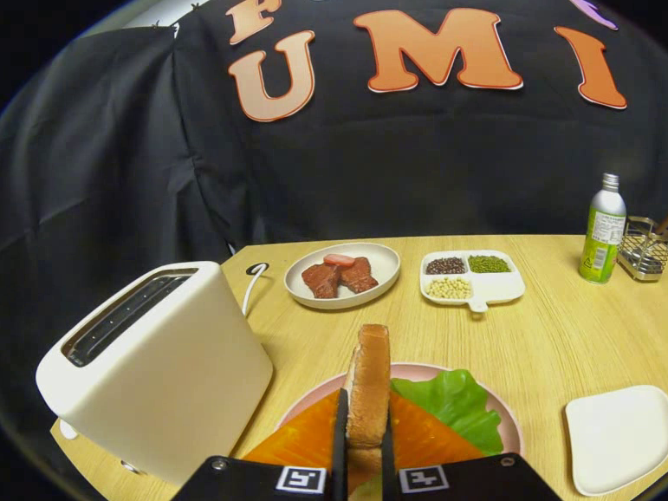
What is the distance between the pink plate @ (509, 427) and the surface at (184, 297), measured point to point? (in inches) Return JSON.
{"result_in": 11.2}
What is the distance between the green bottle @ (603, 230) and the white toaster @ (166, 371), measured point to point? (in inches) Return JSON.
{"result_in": 22.5}
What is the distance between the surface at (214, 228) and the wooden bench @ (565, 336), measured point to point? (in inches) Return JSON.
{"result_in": 40.2}
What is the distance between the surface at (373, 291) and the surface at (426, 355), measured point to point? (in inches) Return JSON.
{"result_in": 5.8}
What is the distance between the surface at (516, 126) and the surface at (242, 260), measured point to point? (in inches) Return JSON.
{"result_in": 30.6}
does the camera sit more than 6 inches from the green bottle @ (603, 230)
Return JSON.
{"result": true}
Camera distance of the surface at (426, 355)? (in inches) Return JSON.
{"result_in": 11.7}
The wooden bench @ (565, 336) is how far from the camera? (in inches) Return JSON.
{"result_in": 10.0}
